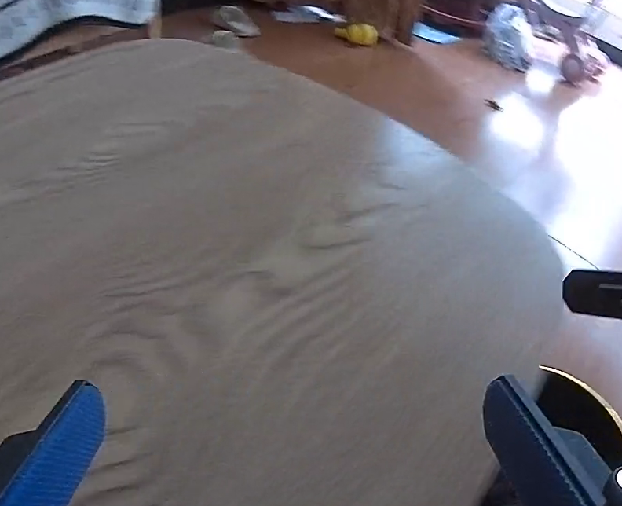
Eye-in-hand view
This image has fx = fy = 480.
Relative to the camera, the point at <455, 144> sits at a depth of 4.3 feet.
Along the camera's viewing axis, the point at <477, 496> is 0.6 feet out.
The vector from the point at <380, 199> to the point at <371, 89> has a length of 4.2 feet.
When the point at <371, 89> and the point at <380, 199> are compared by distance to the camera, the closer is the point at <380, 199>.
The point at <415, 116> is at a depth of 4.6 feet.
